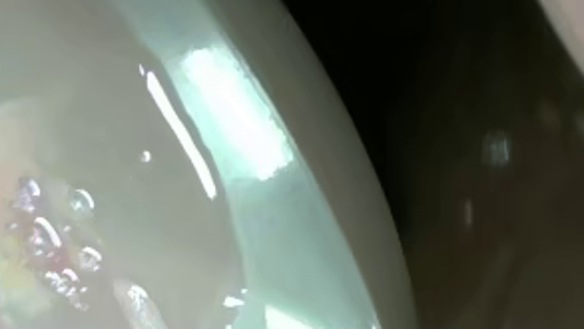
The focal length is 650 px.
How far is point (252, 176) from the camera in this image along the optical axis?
111 mm

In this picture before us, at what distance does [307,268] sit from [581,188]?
0.154ft

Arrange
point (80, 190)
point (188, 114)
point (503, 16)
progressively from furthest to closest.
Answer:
point (80, 190)
point (188, 114)
point (503, 16)

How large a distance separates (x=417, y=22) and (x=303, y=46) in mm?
19

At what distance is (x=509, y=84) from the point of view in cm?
9.3

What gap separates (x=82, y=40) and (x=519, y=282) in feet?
0.28

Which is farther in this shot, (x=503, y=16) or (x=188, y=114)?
(x=188, y=114)

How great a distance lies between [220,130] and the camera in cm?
11.1

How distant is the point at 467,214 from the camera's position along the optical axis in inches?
4.20

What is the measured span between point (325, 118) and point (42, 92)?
5.8 cm

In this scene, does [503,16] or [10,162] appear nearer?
[503,16]

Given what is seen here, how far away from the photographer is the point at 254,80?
0.334 ft

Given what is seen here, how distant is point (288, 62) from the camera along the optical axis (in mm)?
104

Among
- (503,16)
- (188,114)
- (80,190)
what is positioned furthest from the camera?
(80,190)

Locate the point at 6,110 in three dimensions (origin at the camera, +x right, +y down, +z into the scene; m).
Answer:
(-0.055, -0.011, 0.139)

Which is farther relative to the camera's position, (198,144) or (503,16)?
(198,144)

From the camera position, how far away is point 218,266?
0.12 meters

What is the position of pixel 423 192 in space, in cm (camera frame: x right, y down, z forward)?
(2.3, 0.5, 10.9)

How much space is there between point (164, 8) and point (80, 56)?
2.3 centimetres

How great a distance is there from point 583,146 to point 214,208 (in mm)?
64

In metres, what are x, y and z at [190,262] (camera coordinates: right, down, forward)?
(-0.018, 0.018, 0.129)

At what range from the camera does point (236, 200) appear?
11.6 cm

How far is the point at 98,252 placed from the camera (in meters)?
0.14
